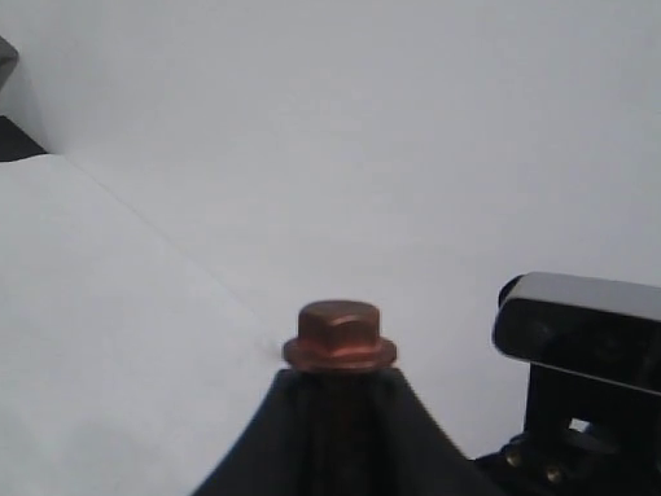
Work out how far the bolt near (x=338, y=334) is from the camera's viewpoint. Use cm. -> ~10.9 cm
Work out how far pixel (x=244, y=176) is from the camera's viewpoint. Use cm. -> ~62.3 cm
Work out how far pixel (x=465, y=341) is from the camera's viewpoint. Use cm. -> ~63.1 cm
